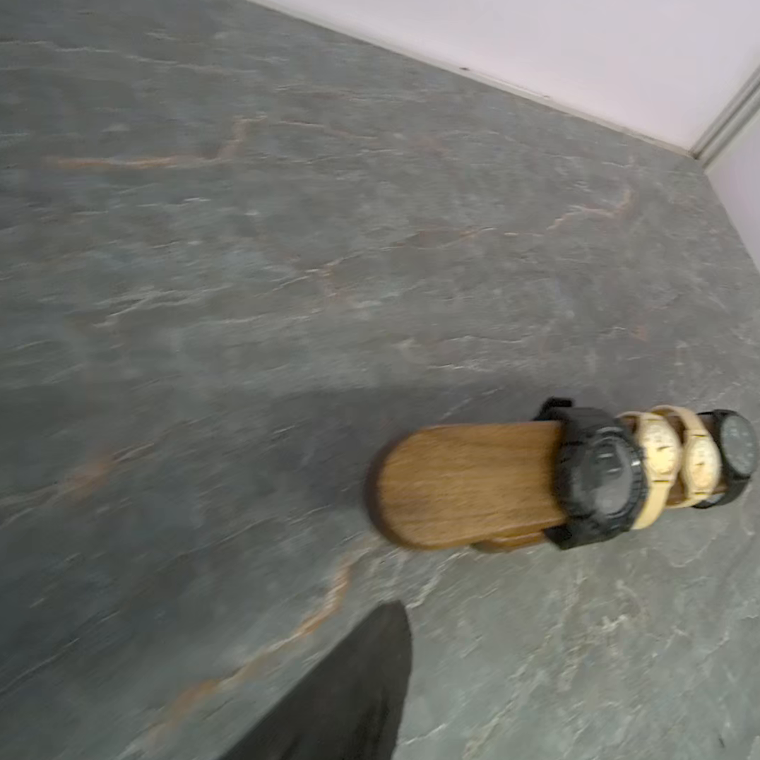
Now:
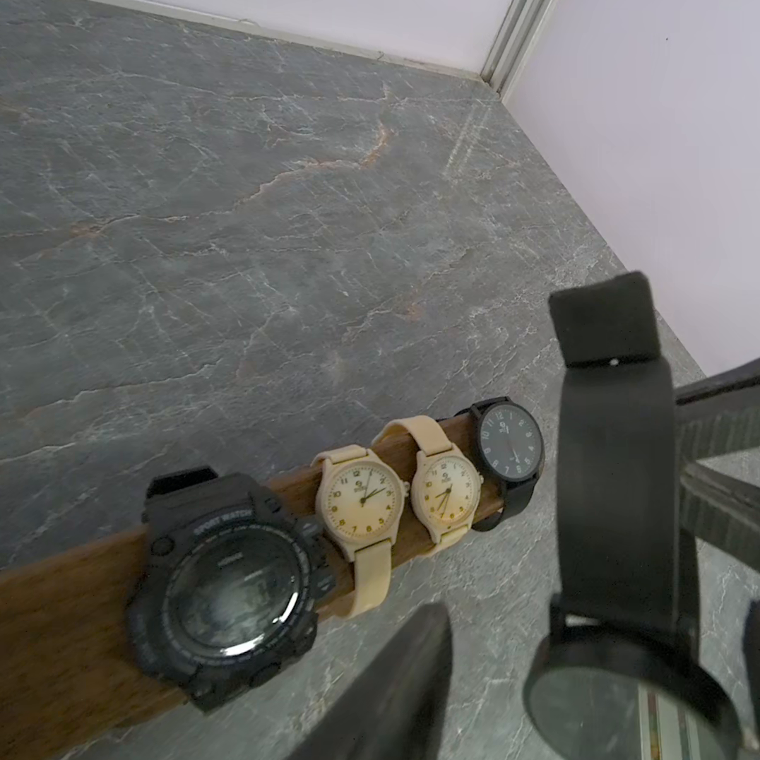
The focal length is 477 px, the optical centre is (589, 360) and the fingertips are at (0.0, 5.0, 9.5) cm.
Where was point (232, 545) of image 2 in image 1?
[608, 447]
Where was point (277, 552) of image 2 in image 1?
[626, 461]
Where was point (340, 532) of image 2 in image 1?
[647, 465]
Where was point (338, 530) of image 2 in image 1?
[646, 462]
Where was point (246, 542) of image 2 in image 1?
[614, 448]
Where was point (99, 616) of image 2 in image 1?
[538, 464]
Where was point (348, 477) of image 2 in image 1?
[654, 430]
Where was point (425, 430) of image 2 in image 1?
[689, 417]
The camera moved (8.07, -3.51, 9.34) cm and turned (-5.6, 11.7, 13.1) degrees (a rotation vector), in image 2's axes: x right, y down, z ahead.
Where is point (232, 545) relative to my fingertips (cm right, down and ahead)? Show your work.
Match in image 1: (608, 447)
Lens distortion: small
Without the rotation = (608, 447) rotated by (5.6, -11.7, -13.1) degrees = (525, 405)
Parallax in x = 525 - 232 = 293 px
Pixels from centre = 525 - 589 = -64 px
Depth = (focal length * move right - pixels from centre * move ahead) / parallax = (477 * 8.07 - (-64) * 9.34) / 293 = (3849.39 - (-597.76)) / 293 = 4447.15 / 293 = 15.2 cm
Right of the camera ~ -11.4 cm
Down from the camera ~ 5.5 cm
Offset = (right, down, depth) - fingertips = (-11.4, 5.5, 15.2) - (0.0, 5.0, 9.5) = (-11.4, 0.5, 5.7) cm
If I closed now, would that point be between the fingertips? no
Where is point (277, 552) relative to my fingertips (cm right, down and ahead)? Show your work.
Match in image 1: (626, 461)
Lens distortion: small
Without the rotation = (626, 461) rotated by (5.6, -11.7, -13.1) degrees = (546, 414)
Parallax in x = 546 - 277 = 269 px
Pixels from centre = 546 - 589 = -43 px
Depth = (focal length * move right - pixels from centre * move ahead) / parallax = (477 * 8.07 - (-43) * 9.34) / 269 = (3849.39 - (-401.62)) / 269 = 4251.01 / 269 = 15.8 cm
Right of the camera ~ -10.4 cm
Down from the camera ~ 6.0 cm
Offset = (right, down, depth) - fingertips = (-10.4, 6.0, 15.8) - (0.0, 5.0, 9.5) = (-10.4, 1.0, 6.3) cm
If I closed now, would that point be between the fingertips? no
